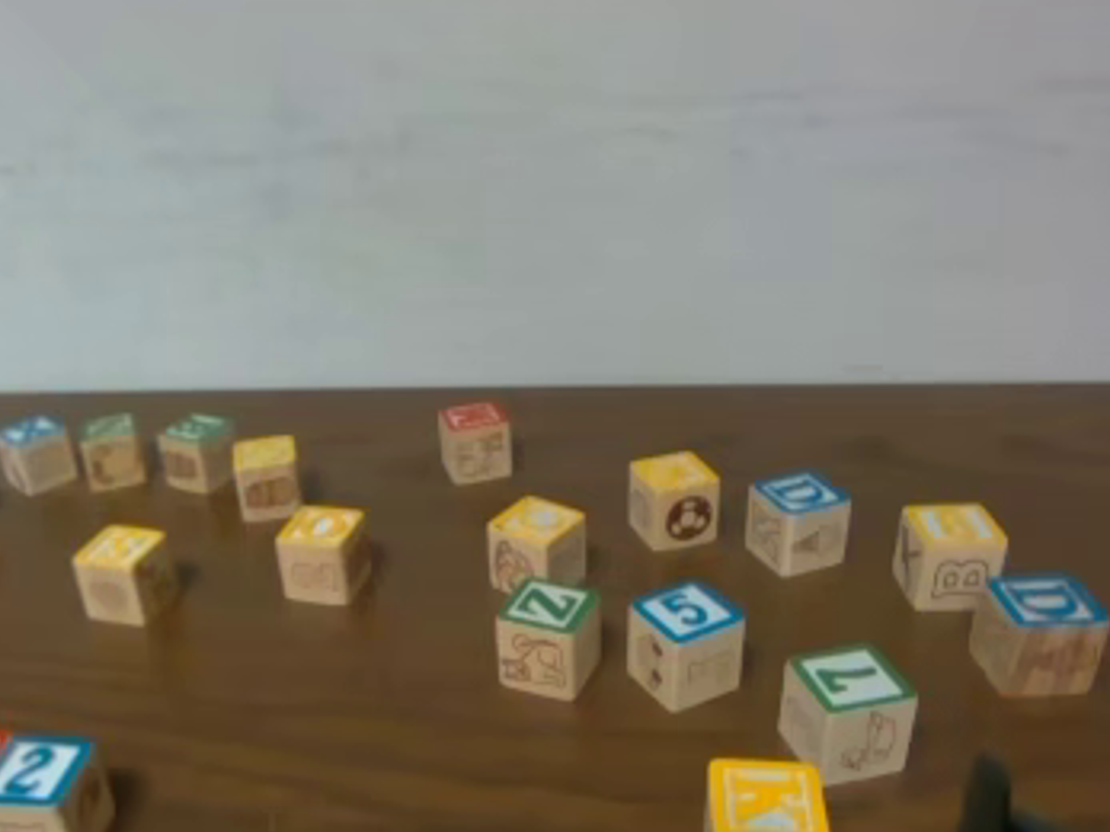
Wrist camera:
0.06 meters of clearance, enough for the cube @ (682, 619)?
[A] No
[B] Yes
[B]
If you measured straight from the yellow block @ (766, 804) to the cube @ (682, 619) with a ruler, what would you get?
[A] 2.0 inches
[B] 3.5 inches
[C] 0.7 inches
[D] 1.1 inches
[B]
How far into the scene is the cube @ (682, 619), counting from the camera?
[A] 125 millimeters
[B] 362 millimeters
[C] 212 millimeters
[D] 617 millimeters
[B]
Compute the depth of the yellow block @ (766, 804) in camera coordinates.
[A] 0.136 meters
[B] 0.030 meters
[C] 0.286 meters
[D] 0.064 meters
[C]
